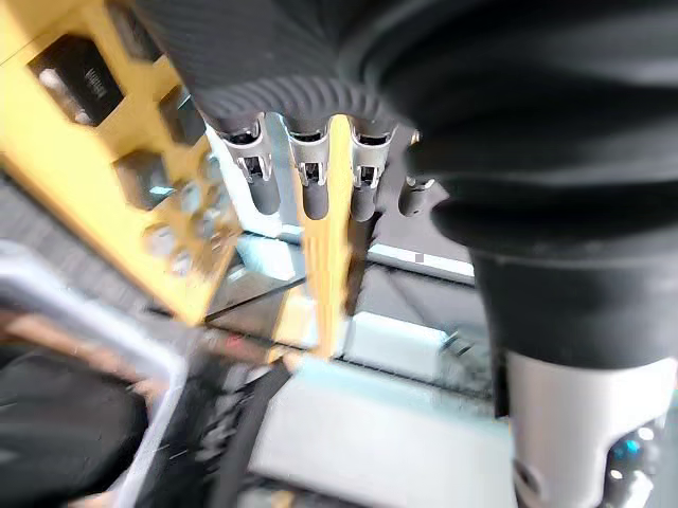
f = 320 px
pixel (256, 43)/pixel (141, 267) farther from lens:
Pixel (141, 267).
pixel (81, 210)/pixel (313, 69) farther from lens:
Pixel (81, 210).
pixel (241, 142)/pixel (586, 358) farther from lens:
Pixel (241, 142).
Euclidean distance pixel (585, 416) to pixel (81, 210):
751 millimeters.
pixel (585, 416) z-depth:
55 millimeters.
